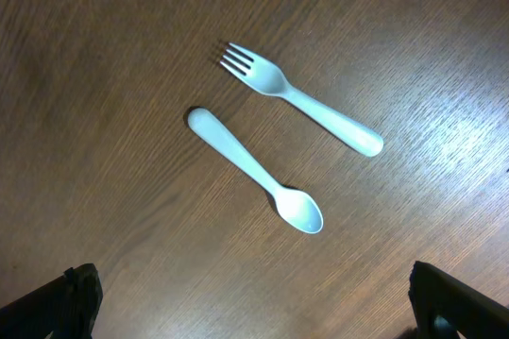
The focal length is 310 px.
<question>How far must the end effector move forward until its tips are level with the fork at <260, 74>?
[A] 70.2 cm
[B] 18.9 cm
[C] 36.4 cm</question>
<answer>B</answer>
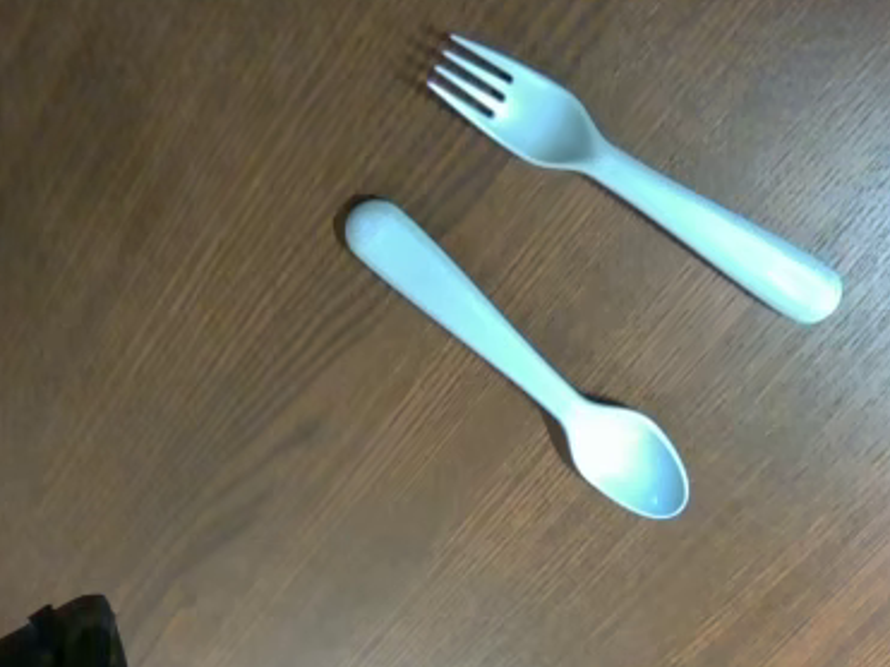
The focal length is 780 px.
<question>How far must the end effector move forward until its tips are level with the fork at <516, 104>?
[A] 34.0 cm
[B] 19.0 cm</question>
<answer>B</answer>
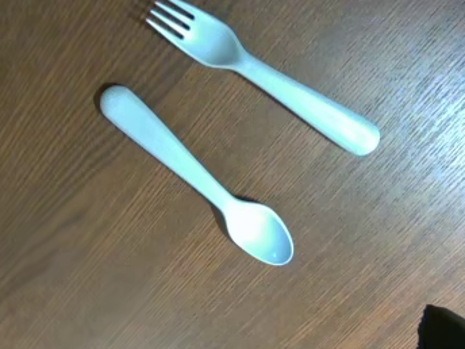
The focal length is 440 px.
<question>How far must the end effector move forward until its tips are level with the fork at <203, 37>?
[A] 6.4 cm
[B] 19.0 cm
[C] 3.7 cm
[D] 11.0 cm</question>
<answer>B</answer>
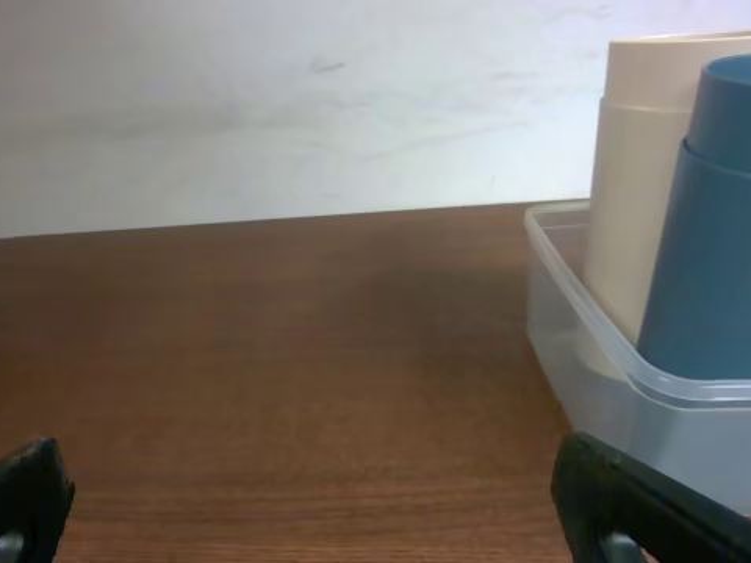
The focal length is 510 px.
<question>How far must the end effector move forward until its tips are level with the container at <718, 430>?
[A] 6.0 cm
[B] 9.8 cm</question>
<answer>B</answer>
